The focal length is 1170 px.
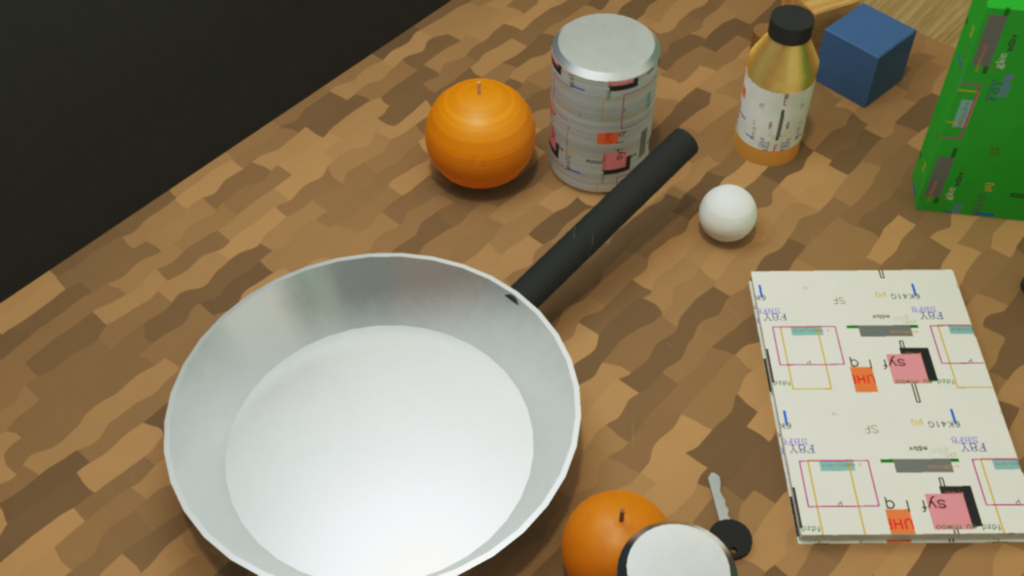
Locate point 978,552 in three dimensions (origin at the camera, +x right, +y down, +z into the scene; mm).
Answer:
(265, 150, 663)

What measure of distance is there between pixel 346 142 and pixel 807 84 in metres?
0.344

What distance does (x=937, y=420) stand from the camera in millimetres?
709

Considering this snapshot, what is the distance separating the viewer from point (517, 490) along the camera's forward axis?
2.250 ft

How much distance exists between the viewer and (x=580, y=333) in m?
0.769

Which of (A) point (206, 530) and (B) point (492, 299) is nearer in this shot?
(A) point (206, 530)

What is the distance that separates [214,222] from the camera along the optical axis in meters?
0.838

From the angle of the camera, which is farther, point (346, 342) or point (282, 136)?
point (282, 136)

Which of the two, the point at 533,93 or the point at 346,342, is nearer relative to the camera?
the point at 346,342

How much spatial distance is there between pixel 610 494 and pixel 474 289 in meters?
0.179

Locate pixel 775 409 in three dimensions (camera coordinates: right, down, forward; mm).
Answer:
(164, 75, 727)

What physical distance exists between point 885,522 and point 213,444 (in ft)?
1.292

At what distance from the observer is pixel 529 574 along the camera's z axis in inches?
25.78

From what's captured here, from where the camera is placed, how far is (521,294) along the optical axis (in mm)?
733

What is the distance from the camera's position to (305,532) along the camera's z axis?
669mm

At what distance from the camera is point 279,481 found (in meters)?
0.691

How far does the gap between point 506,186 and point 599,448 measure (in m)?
0.237
